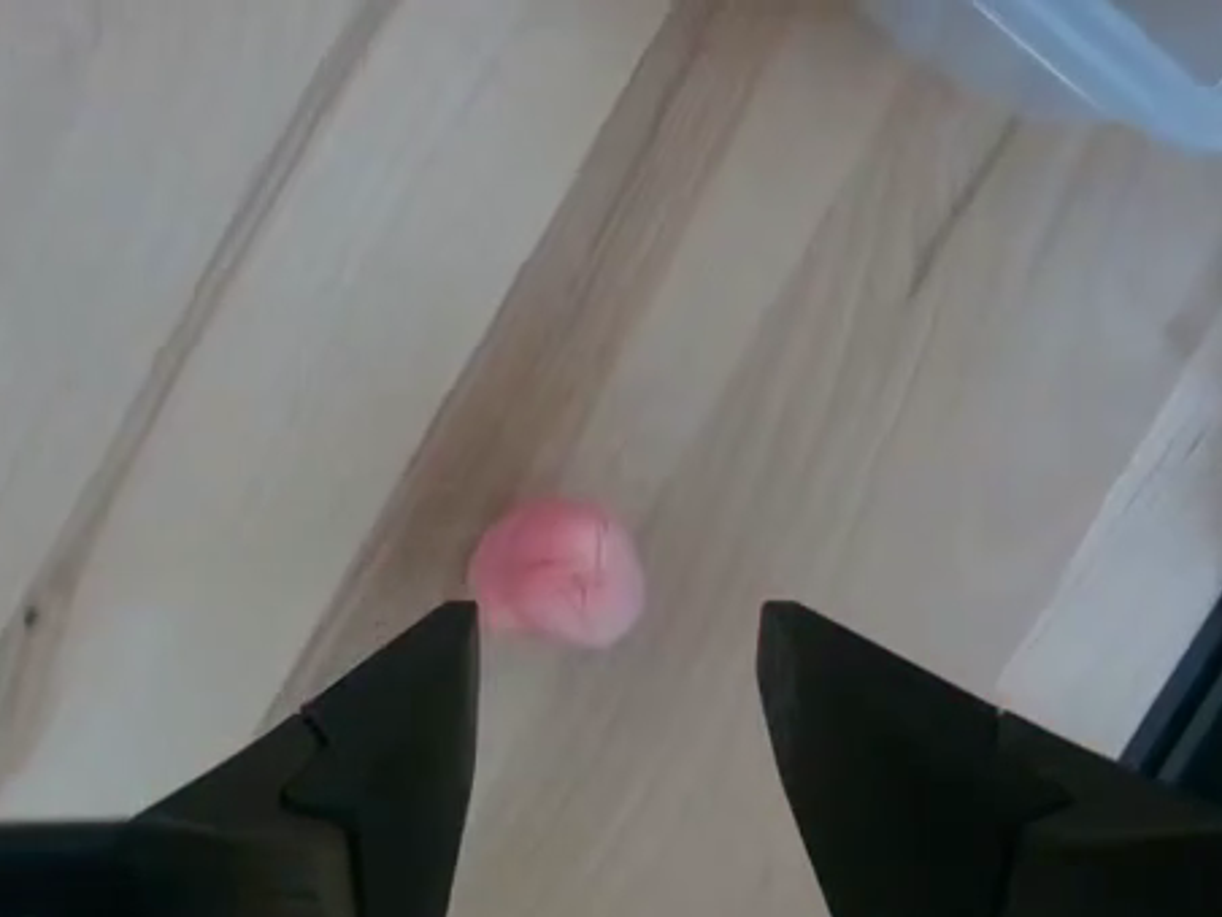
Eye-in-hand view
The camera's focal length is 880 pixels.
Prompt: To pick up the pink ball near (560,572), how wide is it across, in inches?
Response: About 1.3 inches.

